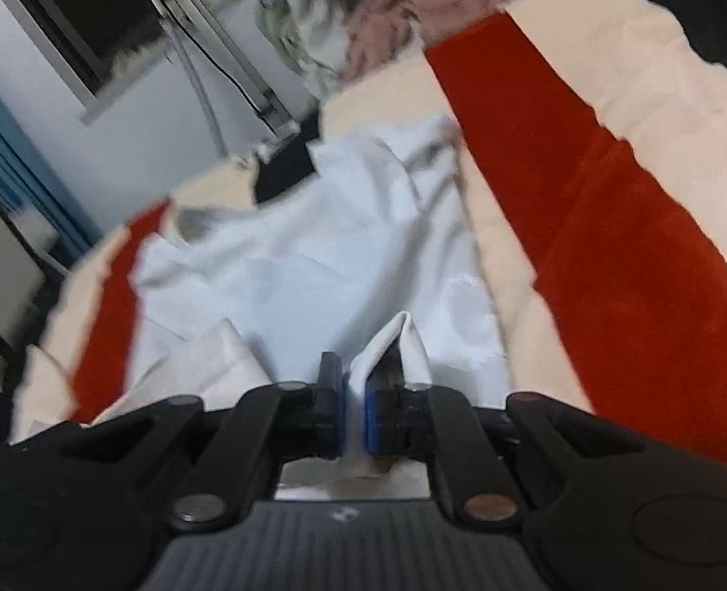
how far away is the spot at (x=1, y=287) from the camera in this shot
That's 1110 millimetres.
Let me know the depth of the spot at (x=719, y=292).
It's 171 millimetres away.
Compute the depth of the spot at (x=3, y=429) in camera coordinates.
About 398 millimetres from the camera.
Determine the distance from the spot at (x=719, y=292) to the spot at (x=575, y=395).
Just about 79 millimetres.
